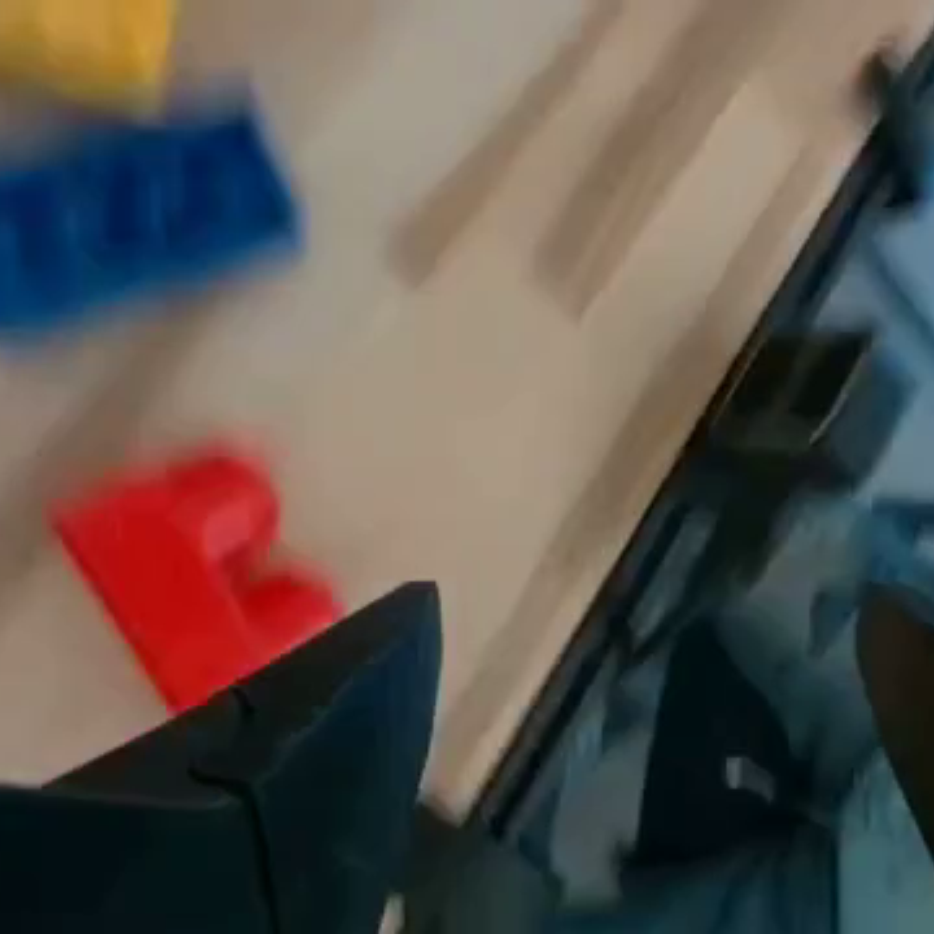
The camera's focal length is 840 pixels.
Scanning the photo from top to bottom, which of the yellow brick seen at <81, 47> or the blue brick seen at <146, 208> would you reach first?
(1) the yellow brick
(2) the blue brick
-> 1
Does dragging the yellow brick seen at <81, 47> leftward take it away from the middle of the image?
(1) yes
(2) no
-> 1
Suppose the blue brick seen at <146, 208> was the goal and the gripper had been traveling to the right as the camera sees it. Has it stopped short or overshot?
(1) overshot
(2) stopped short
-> 1
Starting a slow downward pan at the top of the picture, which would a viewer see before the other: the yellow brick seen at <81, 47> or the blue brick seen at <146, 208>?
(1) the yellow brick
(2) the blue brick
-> 1
